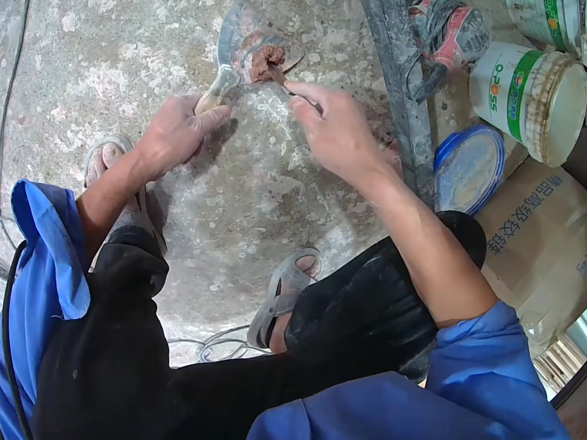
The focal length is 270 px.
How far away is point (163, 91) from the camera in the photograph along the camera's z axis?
1.016ft

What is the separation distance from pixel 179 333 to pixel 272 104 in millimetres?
636

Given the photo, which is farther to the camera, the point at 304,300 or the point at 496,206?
the point at 496,206

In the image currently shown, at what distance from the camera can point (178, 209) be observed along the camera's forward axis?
0.431m

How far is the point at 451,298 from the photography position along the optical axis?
9.59 inches

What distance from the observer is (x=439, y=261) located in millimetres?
241

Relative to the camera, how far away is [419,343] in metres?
0.306

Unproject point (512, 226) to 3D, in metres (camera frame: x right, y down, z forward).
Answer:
(0.562, 0.017, 0.533)

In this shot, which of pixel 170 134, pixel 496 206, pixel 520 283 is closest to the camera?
pixel 170 134

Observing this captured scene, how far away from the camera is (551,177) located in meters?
0.502

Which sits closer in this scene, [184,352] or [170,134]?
[170,134]

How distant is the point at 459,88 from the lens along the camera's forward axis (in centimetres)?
41.5

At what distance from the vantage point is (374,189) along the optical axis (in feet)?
0.831

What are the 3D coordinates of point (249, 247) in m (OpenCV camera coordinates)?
(-0.086, 0.054, 0.524)

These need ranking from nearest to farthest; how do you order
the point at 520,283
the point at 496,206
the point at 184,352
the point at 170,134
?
the point at 170,134 < the point at 520,283 < the point at 496,206 < the point at 184,352

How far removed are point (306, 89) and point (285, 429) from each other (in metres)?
0.323

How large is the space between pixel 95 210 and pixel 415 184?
15.98 inches

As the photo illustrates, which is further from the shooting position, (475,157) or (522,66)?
(475,157)

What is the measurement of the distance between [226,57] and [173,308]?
0.547 meters

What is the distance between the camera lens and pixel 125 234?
33.2cm

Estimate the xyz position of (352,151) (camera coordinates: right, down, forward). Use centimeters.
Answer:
(5.6, -6.5, 24.7)

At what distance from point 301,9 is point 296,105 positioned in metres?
0.159

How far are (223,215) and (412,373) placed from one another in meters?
0.391
